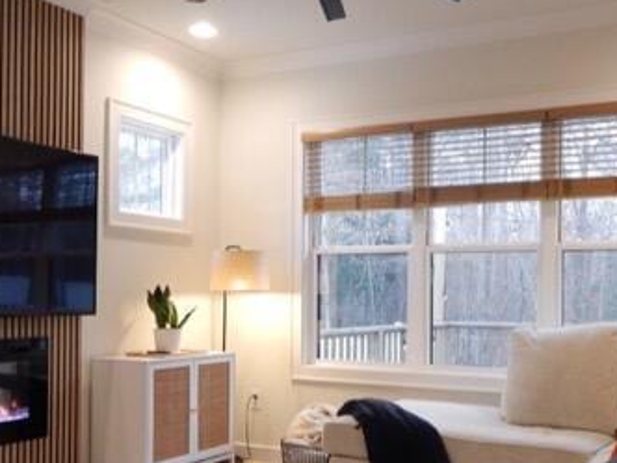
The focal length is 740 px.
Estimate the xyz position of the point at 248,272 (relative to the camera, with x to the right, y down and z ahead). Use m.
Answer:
(-0.37, 0.26, 4.66)

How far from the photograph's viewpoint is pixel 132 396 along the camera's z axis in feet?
13.1

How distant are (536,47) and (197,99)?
7.23 feet

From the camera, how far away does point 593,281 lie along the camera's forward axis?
4032mm

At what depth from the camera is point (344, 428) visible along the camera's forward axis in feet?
11.6

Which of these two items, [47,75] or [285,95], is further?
[285,95]

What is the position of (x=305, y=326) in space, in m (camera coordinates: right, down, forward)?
(-0.01, 0.63, 4.88)

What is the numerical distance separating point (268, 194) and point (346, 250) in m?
0.67

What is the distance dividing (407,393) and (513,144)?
1603 mm

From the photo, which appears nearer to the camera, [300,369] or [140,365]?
[140,365]

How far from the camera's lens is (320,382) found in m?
4.74

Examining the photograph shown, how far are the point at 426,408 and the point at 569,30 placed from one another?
223 cm

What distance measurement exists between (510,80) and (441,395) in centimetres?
187

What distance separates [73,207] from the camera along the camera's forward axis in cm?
401

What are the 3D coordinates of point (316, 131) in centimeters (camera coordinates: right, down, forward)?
(6, -65, 491)

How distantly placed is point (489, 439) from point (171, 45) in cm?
310

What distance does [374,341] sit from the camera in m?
4.70

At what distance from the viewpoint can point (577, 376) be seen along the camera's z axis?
3.44m

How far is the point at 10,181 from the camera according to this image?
12.0 ft

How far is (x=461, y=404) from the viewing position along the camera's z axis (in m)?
4.12
